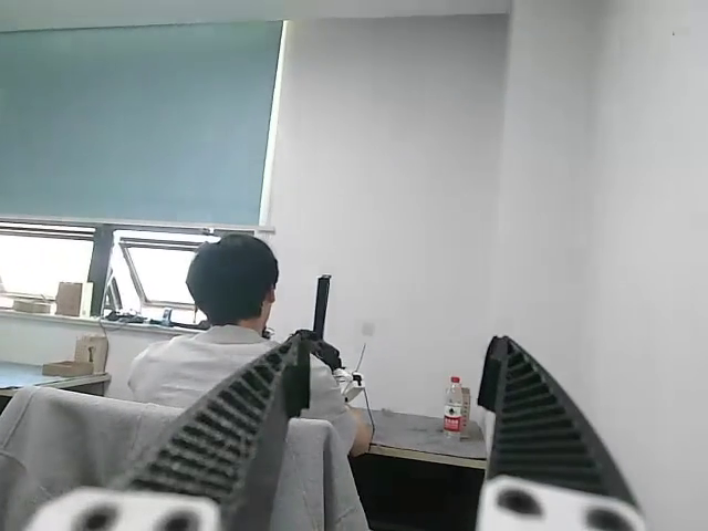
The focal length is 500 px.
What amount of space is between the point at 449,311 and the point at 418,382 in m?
0.285

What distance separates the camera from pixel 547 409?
0.316 feet

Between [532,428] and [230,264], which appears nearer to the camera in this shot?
[532,428]

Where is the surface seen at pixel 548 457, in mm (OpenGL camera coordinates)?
(34, -33, -86)

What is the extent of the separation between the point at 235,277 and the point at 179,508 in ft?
2.986

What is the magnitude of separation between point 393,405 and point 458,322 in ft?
1.281

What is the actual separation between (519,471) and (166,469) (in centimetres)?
5.9

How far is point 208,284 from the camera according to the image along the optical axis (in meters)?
0.966

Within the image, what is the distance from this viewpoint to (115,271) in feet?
7.763

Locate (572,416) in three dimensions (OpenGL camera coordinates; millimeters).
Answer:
(42, -29, -94)

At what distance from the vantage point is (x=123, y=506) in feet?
0.241

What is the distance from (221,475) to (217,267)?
2.991ft

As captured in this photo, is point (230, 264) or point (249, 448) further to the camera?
point (230, 264)

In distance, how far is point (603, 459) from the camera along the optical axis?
8.4cm

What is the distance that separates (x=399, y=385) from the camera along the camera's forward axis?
1.862 metres

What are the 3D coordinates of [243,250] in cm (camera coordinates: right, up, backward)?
(-20.6, 2.0, -98.0)

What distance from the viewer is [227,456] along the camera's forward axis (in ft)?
0.292

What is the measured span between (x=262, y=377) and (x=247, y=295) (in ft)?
2.896

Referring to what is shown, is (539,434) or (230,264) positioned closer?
(539,434)

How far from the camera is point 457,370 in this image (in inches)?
71.76

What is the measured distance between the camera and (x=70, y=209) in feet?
8.036
